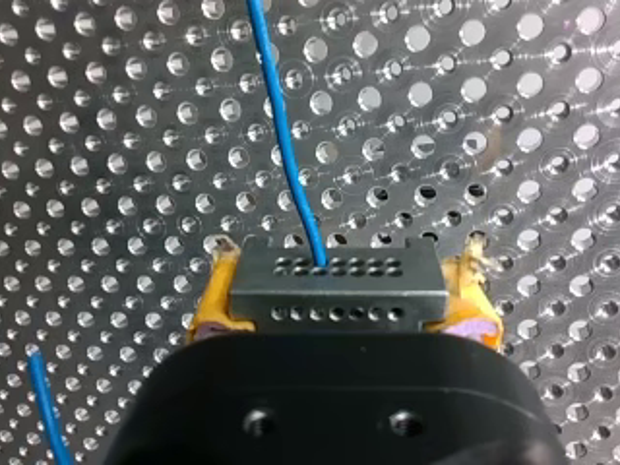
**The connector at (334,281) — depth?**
About 0.114 meters from the camera.

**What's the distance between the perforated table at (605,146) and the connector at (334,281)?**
Straight line: 0.149 meters.

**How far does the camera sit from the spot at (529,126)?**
Approximately 0.217 meters.

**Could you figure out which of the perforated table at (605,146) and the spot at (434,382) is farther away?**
The perforated table at (605,146) is deeper.

